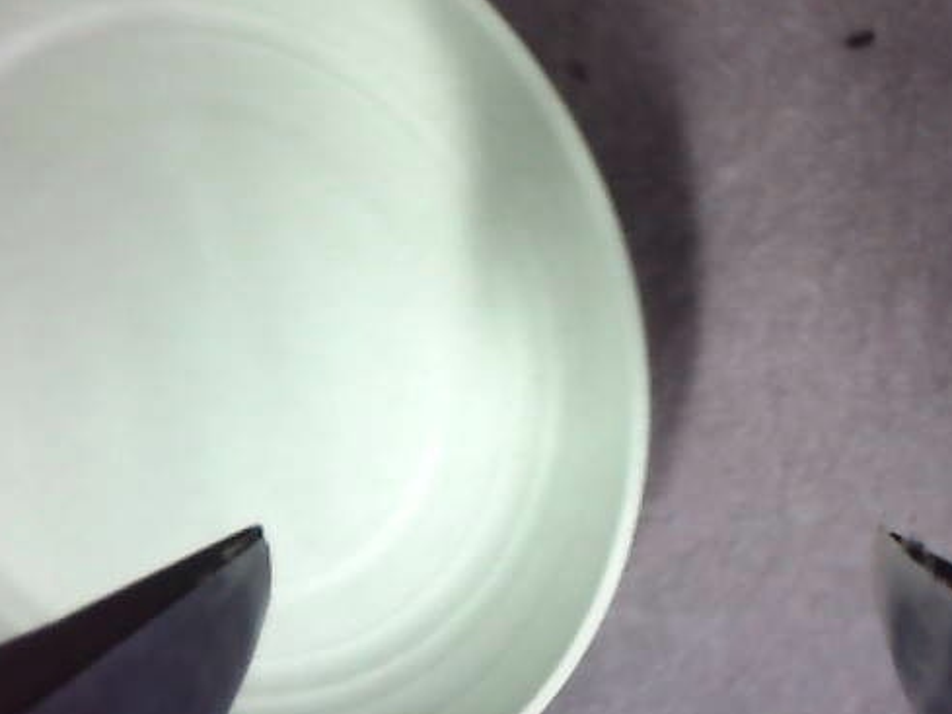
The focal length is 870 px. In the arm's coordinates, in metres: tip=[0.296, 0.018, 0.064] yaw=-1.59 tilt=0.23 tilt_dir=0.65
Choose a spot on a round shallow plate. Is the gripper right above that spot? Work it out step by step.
Round shallow plate: pixel (294, 279)
Going straight down, the gripper lands at: (618, 473)
Error right in the picture ≈ -0.074 m
Error up in the picture ≈ 0.036 m
Picture right, in the arm's axes = (cos(yaw), sin(yaw)) = (cos(-1.59), sin(-1.59)) = (-0.019, -1.000)
Picture up, in the arm's axes = (-sin(yaw), cos(yaw)) = (1.000, -0.019)
Move = error right × picture right + error up × picture up = -0.074 × (-0.019, -1.000) + 0.036 × (1.000, -0.019) = (0.037, 0.073) m
Target = tip + move = (0.296, 0.018) + (0.037, 0.073) = (0.333, 0.091) m
Distance to move = √(0.037² + 0.073²) = 0.082 m
Lined up (within 0.02 m)? 0.082 ≥ 0.02, so no
